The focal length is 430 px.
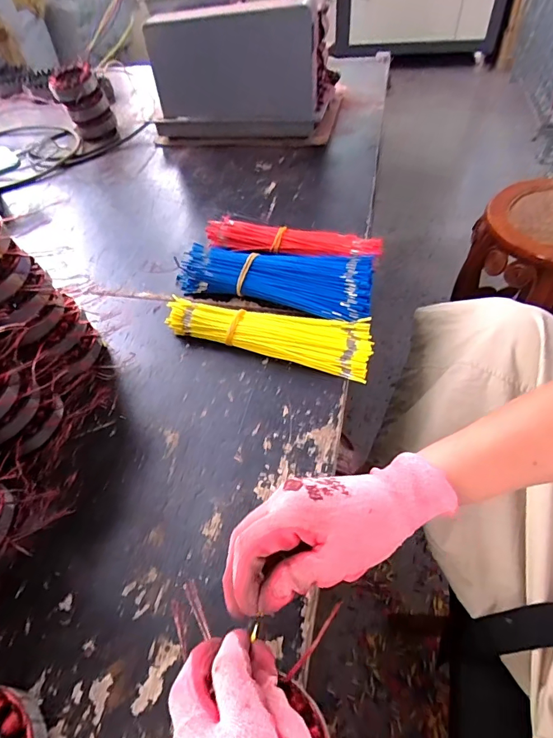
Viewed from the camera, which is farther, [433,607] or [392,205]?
[392,205]

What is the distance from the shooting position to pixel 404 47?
7.178ft

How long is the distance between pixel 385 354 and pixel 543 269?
44.0 centimetres

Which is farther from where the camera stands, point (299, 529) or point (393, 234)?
point (393, 234)

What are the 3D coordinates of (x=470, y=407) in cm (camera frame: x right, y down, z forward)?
(21.9, 4.4, 49.4)

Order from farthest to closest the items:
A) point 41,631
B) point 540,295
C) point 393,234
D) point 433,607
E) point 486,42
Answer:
point 486,42 > point 393,234 > point 540,295 > point 433,607 > point 41,631

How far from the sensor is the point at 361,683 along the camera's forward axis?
74.9 centimetres

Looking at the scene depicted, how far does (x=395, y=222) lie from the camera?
5.385ft

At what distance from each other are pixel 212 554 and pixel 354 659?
56.2 cm

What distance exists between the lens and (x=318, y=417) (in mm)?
431

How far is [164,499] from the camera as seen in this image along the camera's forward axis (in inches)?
15.42

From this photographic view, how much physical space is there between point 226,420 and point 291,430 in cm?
6.8

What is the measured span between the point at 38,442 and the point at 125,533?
136 millimetres

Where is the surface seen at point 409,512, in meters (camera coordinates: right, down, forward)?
(0.085, 0.093, 0.280)

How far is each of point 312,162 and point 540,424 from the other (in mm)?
608

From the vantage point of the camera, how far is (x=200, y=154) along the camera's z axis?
0.810m

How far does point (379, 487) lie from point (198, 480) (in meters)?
0.183

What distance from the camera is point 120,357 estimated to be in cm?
50.6

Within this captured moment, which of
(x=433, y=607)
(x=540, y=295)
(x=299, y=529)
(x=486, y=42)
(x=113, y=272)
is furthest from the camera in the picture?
(x=486, y=42)

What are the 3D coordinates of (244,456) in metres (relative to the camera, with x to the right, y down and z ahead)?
(-0.031, 0.084, 0.410)

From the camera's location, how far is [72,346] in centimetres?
46.1

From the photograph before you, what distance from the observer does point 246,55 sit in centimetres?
78.4

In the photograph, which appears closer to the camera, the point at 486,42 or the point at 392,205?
the point at 392,205
